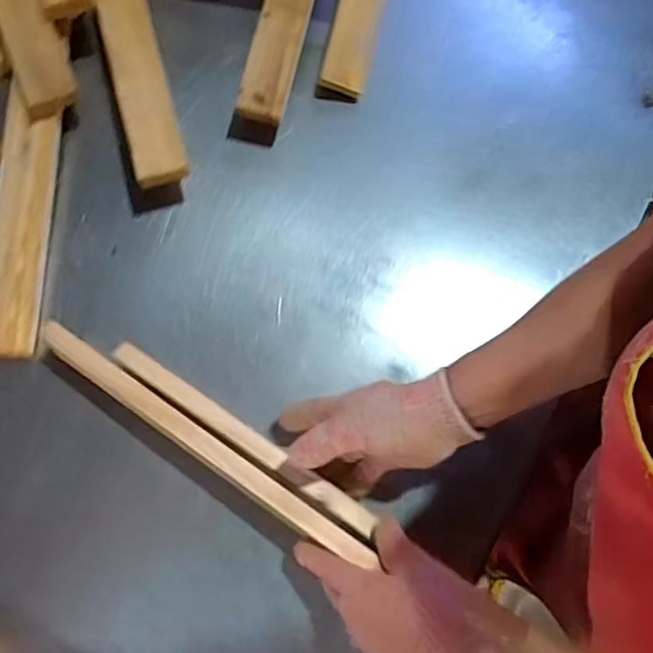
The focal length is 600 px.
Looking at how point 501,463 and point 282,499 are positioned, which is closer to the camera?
point 282,499

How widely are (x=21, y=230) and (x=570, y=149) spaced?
0.626 m

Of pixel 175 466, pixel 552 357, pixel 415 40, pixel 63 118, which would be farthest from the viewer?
pixel 415 40

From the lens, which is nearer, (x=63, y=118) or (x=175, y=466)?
(x=175, y=466)

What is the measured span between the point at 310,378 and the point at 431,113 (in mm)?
356

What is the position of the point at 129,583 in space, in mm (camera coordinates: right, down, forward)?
(-182, 240, 577)

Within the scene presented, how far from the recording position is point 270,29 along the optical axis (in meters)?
0.660

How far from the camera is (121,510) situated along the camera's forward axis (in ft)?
1.944

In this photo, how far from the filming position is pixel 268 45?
25.91 inches

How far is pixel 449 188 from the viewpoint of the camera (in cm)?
68.9

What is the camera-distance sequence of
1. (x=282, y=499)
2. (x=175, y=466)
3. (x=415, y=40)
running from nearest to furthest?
(x=282, y=499) → (x=175, y=466) → (x=415, y=40)

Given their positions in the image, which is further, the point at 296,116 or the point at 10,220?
the point at 296,116

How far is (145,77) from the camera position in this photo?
26.07 inches

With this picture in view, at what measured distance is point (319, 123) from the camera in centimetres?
71.1

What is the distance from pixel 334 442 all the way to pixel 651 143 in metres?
0.544

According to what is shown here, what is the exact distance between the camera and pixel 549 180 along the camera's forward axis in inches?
27.34

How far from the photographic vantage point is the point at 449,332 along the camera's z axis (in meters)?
0.636

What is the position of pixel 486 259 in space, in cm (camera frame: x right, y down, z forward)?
(17.7, -7.5, 65.2)

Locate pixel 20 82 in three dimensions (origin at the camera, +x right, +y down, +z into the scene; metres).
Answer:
(-0.323, -0.260, 0.646)

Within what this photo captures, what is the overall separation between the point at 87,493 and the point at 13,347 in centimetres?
16.3

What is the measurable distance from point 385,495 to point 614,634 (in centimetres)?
32.9

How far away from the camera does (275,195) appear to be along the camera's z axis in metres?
0.682

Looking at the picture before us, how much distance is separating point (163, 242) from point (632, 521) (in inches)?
20.97
